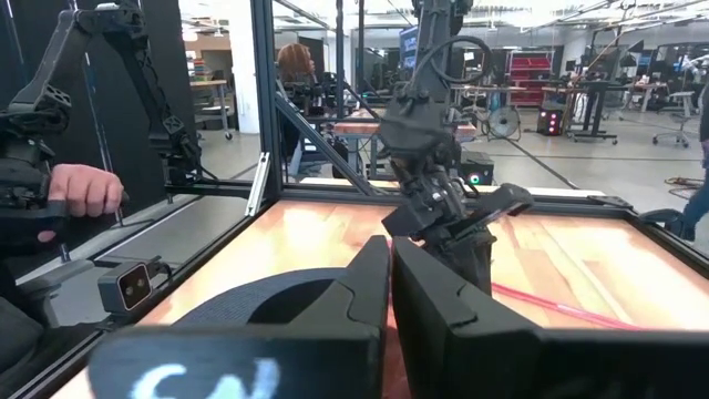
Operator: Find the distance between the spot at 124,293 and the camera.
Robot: 42.2 cm.
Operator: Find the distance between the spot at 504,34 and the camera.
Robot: 456.0 cm.
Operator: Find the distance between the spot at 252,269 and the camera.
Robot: 56.2 cm.
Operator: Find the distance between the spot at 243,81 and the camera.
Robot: 453.2 cm.
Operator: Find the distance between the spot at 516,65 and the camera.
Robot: 464.9 cm.
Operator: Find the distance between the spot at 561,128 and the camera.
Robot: 470.8 cm.
